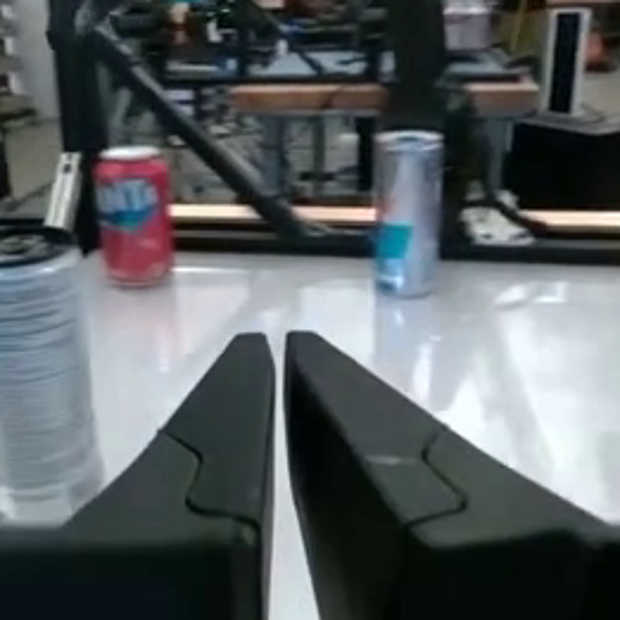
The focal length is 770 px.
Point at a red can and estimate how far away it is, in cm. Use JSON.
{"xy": [134, 188], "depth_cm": 67.7}
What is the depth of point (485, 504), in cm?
6.2
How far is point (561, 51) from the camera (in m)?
3.251
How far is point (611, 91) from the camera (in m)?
4.389
